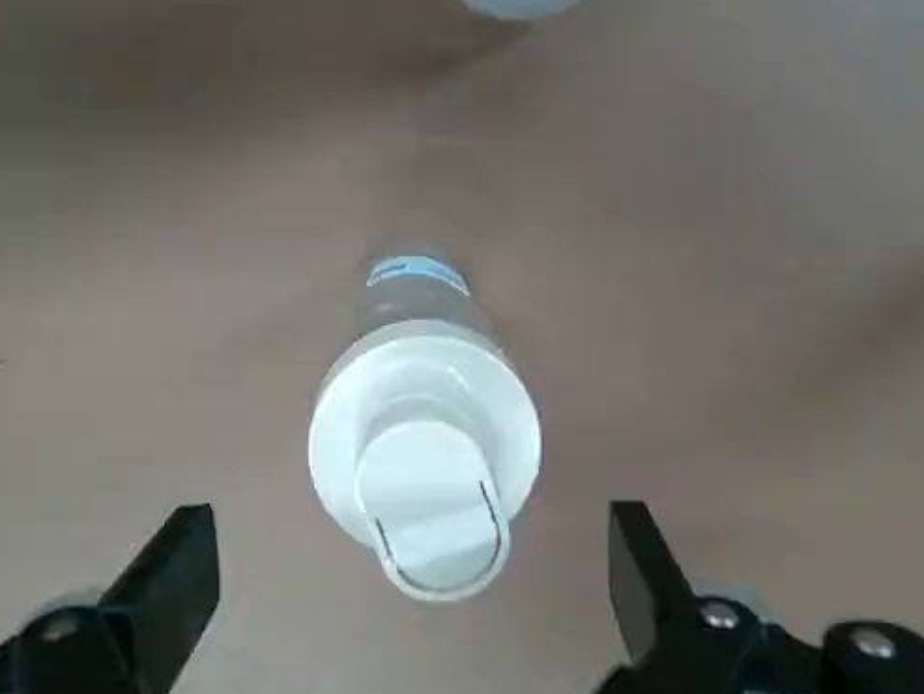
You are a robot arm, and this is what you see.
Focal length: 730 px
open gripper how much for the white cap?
about 5.7 centimeters
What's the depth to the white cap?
about 14.6 centimeters
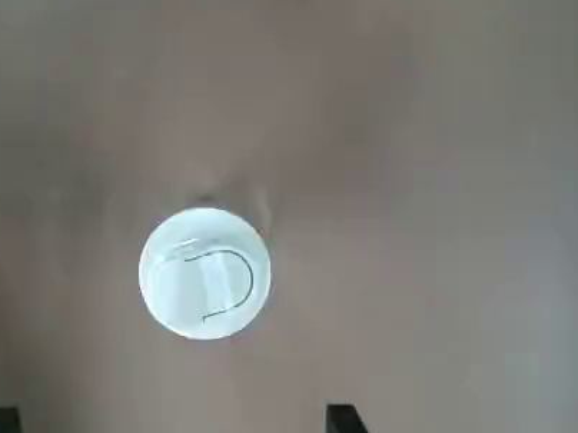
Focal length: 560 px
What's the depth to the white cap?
about 21.7 centimeters
